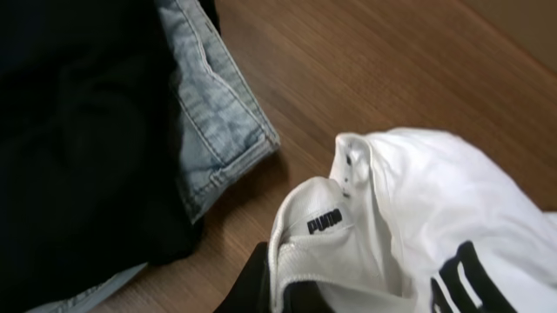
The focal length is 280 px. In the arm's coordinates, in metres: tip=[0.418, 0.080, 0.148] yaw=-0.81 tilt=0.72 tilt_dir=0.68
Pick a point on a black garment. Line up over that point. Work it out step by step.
Black garment: pixel (93, 218)
Where the gripper would land: (264, 241)
Gap right in the picture ≈ -0.096 m
Gap up in the picture ≈ 0.014 m
Picture right, in the arm's axes = (cos(yaw), sin(yaw)) = (cos(-0.81), sin(-0.81)) = (0.689, -0.724)
Picture up, in the arm's axes = (-sin(yaw), cos(yaw)) = (0.724, 0.689)
Move = gap right × picture right + gap up × picture up = -0.096 × (0.689, -0.724) + 0.014 × (0.724, 0.689) = (-0.056, 0.079) m
New position = tip + move = (0.418, 0.080) + (-0.056, 0.079) = (0.362, 0.159) m
Length of the move = √((-0.056)² + 0.079²) = 0.097 m
Lined up before the move (within 0.02 m)? 0.097 ≥ 0.02, so no
